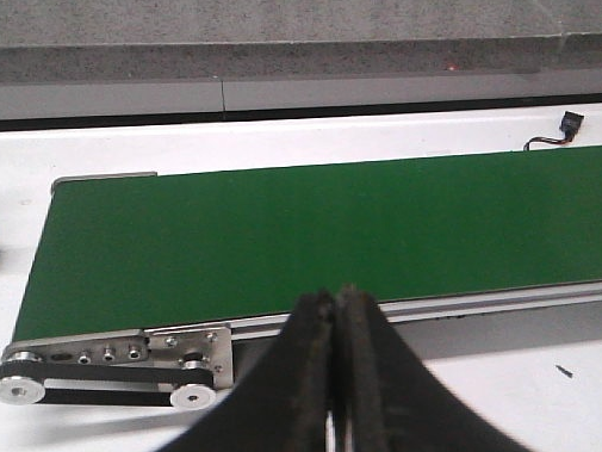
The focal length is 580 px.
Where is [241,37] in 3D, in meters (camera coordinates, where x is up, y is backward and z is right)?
(0.192, -0.592, -0.061)

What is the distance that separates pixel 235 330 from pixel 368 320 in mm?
289

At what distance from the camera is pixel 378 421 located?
0.228 ft

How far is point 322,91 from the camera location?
64.7 centimetres

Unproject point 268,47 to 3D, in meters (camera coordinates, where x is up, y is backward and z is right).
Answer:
(0.182, -0.589, -0.033)

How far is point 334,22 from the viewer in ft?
2.044

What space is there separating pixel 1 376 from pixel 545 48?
587mm

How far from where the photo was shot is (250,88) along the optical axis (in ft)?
2.076

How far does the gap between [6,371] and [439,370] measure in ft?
0.917

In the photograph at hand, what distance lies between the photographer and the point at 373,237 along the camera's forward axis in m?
0.427

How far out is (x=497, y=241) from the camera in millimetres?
422

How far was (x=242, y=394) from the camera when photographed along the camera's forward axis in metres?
0.077

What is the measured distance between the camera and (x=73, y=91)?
610mm

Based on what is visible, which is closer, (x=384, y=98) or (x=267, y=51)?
(x=267, y=51)

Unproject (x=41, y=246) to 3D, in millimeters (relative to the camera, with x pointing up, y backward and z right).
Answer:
(-13, -417, -178)

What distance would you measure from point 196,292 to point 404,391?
12.71 inches

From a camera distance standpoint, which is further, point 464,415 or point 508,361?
point 508,361

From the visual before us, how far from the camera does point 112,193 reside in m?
0.456

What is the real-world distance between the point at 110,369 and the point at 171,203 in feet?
0.452

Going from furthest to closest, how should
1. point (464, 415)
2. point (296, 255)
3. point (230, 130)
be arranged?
1. point (230, 130)
2. point (296, 255)
3. point (464, 415)

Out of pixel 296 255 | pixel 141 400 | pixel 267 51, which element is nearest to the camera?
pixel 141 400

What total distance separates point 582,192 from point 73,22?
0.512 m

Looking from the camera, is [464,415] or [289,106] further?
[289,106]
